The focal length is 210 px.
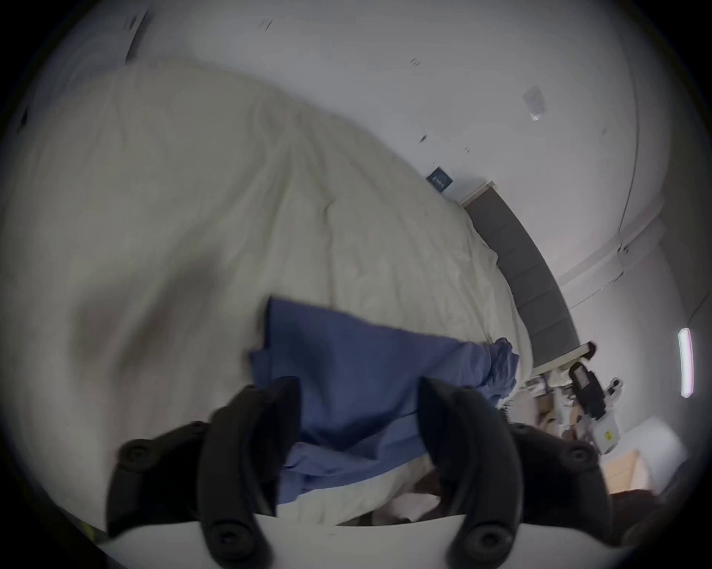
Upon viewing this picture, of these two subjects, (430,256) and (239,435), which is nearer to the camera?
(239,435)

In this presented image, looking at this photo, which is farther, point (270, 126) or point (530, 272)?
point (530, 272)

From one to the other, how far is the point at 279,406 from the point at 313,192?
0.292 m

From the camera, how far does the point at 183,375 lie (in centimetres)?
10.5

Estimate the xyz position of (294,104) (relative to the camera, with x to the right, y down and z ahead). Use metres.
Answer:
(-0.199, -0.584, 0.497)

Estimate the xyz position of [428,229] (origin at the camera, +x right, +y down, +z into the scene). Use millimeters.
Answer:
(200, -155, 556)

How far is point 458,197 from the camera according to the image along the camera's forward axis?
4.373 ft

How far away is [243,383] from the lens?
5.18 inches

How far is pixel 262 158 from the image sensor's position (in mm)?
260

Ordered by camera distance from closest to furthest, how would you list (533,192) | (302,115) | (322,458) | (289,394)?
1. (289,394)
2. (322,458)
3. (302,115)
4. (533,192)

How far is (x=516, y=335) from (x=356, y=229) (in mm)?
941

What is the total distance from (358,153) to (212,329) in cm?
59.9

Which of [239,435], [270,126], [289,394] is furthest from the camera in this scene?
[270,126]

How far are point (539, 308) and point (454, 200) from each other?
2.884ft

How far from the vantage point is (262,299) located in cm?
17.4

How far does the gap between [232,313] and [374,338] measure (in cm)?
15.3

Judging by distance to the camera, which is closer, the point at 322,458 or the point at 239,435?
the point at 239,435

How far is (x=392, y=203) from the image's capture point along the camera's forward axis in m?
0.479

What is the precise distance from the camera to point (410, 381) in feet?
0.797

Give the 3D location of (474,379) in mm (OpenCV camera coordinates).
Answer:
(235, 189, 352)

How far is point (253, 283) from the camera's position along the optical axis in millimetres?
174

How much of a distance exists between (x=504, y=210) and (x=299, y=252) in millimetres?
1351

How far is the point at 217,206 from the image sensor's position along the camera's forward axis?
0.594 ft
